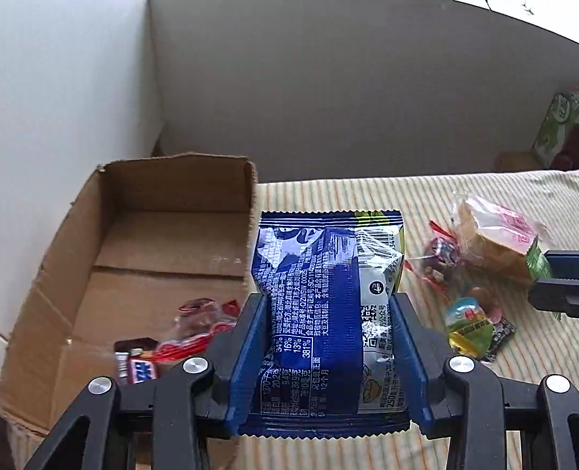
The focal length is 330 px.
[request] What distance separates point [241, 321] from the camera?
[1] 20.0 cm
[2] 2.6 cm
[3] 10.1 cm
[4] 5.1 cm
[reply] [3]
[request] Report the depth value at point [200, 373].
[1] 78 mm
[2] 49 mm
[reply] [1]
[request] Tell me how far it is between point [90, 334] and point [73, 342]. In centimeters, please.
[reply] 1.8 cm
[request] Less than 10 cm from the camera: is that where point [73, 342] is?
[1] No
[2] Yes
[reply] [1]
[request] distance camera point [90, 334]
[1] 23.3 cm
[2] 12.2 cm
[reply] [1]
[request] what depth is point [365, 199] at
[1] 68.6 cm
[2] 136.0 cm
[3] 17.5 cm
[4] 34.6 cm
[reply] [4]
